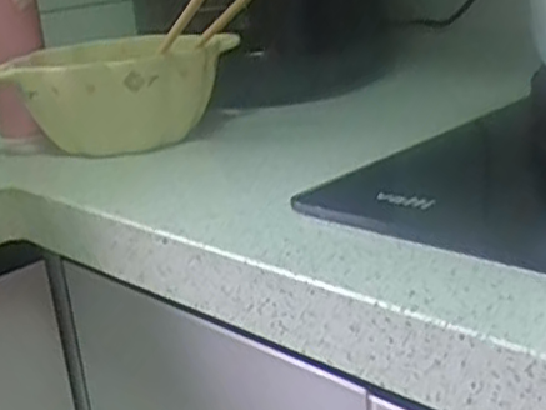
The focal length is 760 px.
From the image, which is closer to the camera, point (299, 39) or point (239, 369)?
point (239, 369)

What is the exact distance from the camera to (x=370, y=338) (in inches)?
14.88

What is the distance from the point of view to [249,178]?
22.45 inches

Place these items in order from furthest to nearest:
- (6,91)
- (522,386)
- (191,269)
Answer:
(6,91) → (191,269) → (522,386)

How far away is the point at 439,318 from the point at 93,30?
653 millimetres

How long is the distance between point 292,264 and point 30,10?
0.46 metres

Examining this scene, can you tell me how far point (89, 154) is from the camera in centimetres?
67.6

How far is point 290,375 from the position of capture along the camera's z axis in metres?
0.51

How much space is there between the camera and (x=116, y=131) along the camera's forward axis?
0.66 metres

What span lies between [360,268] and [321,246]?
3.8cm

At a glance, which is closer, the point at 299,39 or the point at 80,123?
the point at 80,123

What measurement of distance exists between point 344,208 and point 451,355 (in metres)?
0.16

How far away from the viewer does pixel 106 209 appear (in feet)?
1.75

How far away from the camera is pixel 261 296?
0.43 meters

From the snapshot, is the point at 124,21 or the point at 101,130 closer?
the point at 101,130

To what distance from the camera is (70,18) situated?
899 mm

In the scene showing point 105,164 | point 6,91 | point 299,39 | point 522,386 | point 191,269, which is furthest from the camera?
point 299,39

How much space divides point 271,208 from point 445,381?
19.1 centimetres

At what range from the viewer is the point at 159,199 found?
1.776 feet

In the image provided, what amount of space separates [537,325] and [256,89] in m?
0.53

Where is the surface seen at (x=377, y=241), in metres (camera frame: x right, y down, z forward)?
(0.060, 0.021, 0.437)

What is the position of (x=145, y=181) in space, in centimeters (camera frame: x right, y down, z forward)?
(-9.8, -1.8, 58.9)

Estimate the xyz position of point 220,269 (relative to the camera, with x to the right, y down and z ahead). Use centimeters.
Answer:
(-3.1, 3.8, 44.8)
